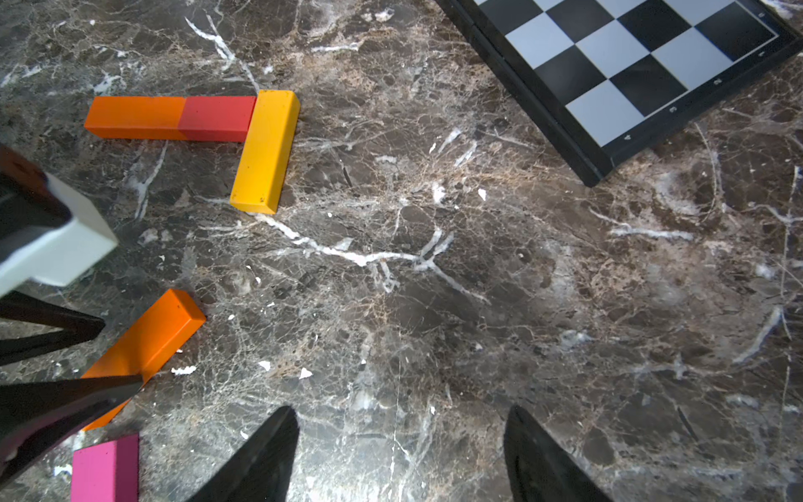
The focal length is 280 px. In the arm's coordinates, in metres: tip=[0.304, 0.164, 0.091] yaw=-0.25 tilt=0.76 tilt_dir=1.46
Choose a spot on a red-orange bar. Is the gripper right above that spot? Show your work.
Red-orange bar: pixel (217, 120)
Going straight down, the gripper lands at: (415, 387)
Error right in the image ≈ -0.152 m
Error up in the image ≈ 0.179 m
Image right, in the arm's axes = (cos(yaw), sin(yaw)) = (cos(-0.25), sin(-0.25)) = (0.969, -0.247)
Image up, in the arm's axes = (-sin(yaw), cos(yaw)) = (0.247, 0.969)
Move = error right × image right + error up × image up = -0.152 × (0.969, -0.247) + 0.179 × (0.247, 0.969) = (-0.103, 0.211) m
Goal = tip + move = (0.304, 0.164) + (-0.103, 0.211) = (0.201, 0.375) m
Distance to move = √((-0.103)² + 0.211²) = 0.235 m
Lined up (within 0.02 m)? 0.235 ≥ 0.02, so no
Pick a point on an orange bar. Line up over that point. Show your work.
Orange bar: pixel (134, 117)
Going straight down, the gripper lands at: (415, 387)
Error right in the image ≈ -0.227 m
Error up in the image ≈ 0.188 m
Image right, in the arm's axes = (cos(yaw), sin(yaw)) = (cos(-0.25), sin(-0.25)) = (0.969, -0.247)
Image up, in the arm's axes = (-sin(yaw), cos(yaw)) = (0.247, 0.969)
Move = error right × image right + error up × image up = -0.227 × (0.969, -0.247) + 0.188 × (0.247, 0.969) = (-0.174, 0.238) m
Goal = tip + move = (0.304, 0.164) + (-0.174, 0.238) = (0.130, 0.402) m
Distance to move = √((-0.174)² + 0.238²) = 0.295 m
Lined up already (within 0.02 m)? 0.295 ≥ 0.02, so no
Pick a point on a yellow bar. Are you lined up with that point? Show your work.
Yellow bar: pixel (265, 152)
Going straight down, the gripper lands at: (415, 387)
Error right in the image ≈ -0.108 m
Error up in the image ≈ 0.150 m
Image right, in the arm's axes = (cos(yaw), sin(yaw)) = (cos(-0.25), sin(-0.25)) = (0.969, -0.247)
Image up, in the arm's axes = (-sin(yaw), cos(yaw)) = (0.247, 0.969)
Move = error right × image right + error up × image up = -0.108 × (0.969, -0.247) + 0.150 × (0.247, 0.969) = (-0.068, 0.172) m
Goal = tip + move = (0.304, 0.164) + (-0.068, 0.172) = (0.236, 0.336) m
Distance to move = √((-0.068)² + 0.172²) = 0.185 m
Lined up (within 0.02 m)? 0.185 ≥ 0.02, so no
